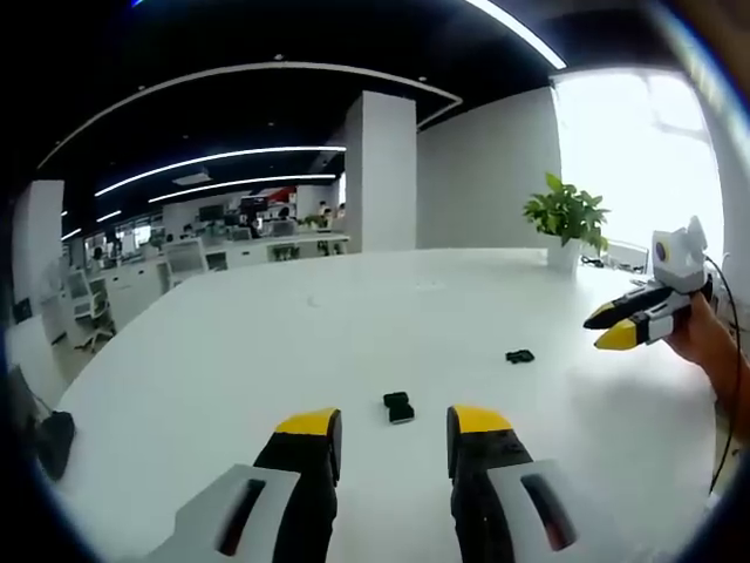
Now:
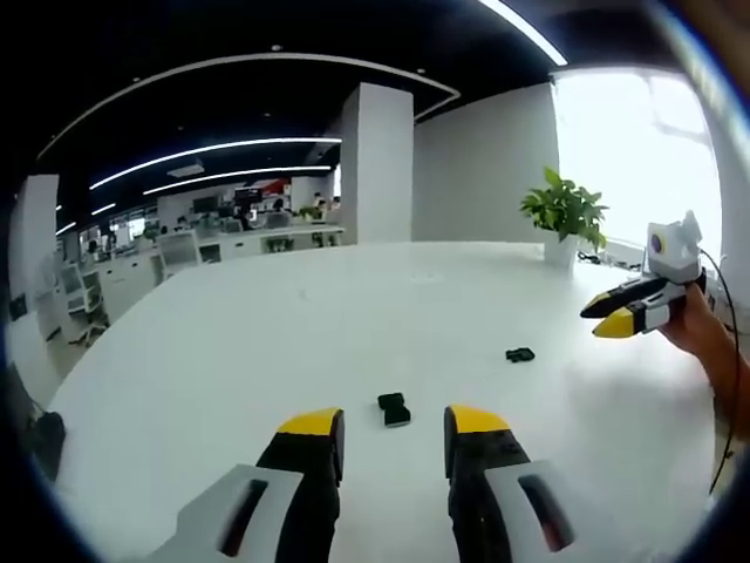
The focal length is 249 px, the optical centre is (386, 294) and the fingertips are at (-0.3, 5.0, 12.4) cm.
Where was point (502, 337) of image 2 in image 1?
[504, 339]
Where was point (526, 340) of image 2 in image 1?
[527, 343]
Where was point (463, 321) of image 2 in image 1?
[466, 326]
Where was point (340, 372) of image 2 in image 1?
[346, 373]
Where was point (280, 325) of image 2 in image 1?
[288, 330]
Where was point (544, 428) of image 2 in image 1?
[546, 429]
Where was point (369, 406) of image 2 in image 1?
[375, 404]
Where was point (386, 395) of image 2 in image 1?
[391, 394]
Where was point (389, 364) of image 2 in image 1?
[391, 367]
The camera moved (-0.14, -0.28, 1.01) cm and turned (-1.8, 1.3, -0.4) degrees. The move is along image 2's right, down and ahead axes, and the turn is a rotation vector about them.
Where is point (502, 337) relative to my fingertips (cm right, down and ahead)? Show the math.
Match in image 1: (504, 339)
Lens distortion: small
With the camera's turn undone = (504, 339) rotated by (1.8, -1.3, 0.4) degrees = (496, 331)
Parallax in x = 496 − 502 = -6 px, too small to triangulate
Estimated depth ≈ 28.4 cm
Right of the camera ≈ 14.5 cm
Down from the camera ≈ 5.3 cm
Offset = (right, down, depth) − fingertips = (14.5, 5.3, 28.4) − (-0.3, 5.0, 12.4) = (14.8, 0.3, 16.0) cm
Between the fingers? no
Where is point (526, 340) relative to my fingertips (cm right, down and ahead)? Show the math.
Match in image 1: (527, 343)
Lens distortion: too large to triangulate
Estimated depth ≈ 27.4 cm
Right of the camera ≈ 17.7 cm
Down from the camera ≈ 5.8 cm
Offset = (right, down, depth) − fingertips = (17.7, 5.8, 27.4) − (-0.3, 5.0, 12.4) = (18.0, 0.8, 15.0) cm
Between the fingers? no
